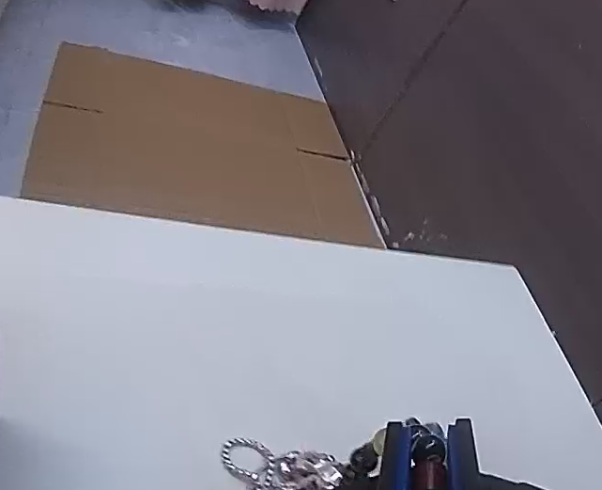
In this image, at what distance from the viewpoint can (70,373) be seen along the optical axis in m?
0.210

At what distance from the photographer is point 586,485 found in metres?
0.268

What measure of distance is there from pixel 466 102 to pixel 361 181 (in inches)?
13.31

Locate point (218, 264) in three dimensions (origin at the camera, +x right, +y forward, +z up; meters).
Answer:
(-0.041, 0.284, -0.009)

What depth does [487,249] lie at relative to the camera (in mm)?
893

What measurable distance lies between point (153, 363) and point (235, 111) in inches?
43.03

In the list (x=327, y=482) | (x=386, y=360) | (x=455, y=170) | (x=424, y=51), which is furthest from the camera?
(x=424, y=51)

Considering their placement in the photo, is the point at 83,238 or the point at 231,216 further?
the point at 231,216

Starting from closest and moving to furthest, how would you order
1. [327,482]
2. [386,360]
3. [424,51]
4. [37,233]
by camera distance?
[327,482]
[37,233]
[386,360]
[424,51]

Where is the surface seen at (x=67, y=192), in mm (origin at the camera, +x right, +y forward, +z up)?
(-390, 898, 89)

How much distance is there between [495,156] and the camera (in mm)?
904

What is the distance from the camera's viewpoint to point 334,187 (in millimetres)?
1216

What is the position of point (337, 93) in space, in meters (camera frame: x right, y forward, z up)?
(0.082, 1.413, 0.378)

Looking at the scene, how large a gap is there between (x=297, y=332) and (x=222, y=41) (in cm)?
135.0

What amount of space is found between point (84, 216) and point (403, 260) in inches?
7.34

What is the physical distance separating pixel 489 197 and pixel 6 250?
2.633 feet

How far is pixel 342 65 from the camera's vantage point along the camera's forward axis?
4.655ft

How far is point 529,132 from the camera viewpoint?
841mm

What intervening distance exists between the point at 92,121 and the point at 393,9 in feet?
2.306

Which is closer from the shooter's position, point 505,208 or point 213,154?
point 505,208

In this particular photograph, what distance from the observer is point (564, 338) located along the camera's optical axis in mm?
733

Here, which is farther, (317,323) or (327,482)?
(317,323)

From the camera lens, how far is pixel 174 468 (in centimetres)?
20.1
